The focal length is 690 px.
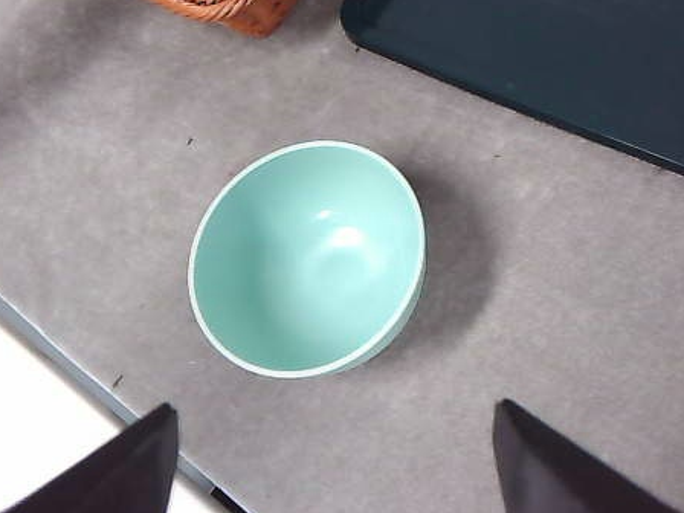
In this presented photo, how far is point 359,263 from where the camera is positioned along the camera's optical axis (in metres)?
0.371

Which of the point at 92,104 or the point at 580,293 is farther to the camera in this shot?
the point at 92,104

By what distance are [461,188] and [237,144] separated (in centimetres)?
14.8

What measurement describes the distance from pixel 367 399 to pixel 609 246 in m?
0.140

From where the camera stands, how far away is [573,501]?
0.088 m

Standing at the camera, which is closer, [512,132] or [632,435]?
[632,435]

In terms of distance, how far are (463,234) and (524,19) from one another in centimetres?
13.2

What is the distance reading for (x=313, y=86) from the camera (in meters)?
0.429

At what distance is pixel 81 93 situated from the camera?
496mm

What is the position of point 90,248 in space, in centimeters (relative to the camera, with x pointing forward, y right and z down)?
(44.2, -16.2, -0.5)

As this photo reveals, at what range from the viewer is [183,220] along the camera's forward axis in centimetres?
42.6

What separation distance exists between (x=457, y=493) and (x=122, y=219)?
0.266 metres

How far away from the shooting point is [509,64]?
38.4 cm

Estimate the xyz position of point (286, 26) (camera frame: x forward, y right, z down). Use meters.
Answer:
(0.454, -0.037, -0.152)

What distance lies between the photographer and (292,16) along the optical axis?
1.494 ft

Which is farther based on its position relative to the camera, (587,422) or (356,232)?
(356,232)

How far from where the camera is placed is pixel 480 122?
0.382m
